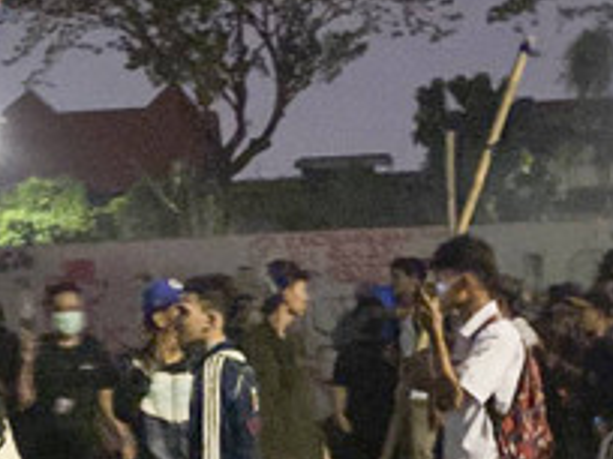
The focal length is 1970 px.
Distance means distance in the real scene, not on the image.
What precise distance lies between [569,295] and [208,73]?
2601 cm

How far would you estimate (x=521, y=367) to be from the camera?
7808mm

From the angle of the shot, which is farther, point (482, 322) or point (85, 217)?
point (85, 217)

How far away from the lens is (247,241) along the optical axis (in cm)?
2412

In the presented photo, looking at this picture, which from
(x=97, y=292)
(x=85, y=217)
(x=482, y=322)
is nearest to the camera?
(x=482, y=322)

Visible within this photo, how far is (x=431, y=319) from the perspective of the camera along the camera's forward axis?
7.75m

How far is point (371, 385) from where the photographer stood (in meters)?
12.5

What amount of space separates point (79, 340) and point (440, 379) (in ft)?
12.5

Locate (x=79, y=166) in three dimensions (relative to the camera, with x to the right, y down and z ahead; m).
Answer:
(-9.14, -2.55, 79.09)

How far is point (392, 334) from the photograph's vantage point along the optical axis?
42.1 ft

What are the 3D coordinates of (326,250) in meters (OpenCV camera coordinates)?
(0.24, 0.26, 24.11)

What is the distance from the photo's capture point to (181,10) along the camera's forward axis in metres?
38.9

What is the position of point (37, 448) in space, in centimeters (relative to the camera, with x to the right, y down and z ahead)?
(-149, 122, 1083)

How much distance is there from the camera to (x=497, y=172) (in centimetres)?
4850

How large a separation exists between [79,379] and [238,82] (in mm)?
28511

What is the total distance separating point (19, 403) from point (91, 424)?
0.53 metres

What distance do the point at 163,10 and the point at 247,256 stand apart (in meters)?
15.6

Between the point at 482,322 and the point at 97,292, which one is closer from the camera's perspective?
the point at 482,322

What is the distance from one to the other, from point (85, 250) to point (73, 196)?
890 inches

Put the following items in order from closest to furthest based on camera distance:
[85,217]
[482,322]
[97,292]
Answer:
1. [482,322]
2. [97,292]
3. [85,217]

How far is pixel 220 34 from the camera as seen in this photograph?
3907cm

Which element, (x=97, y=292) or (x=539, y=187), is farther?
(x=539, y=187)

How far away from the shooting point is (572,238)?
2390 cm
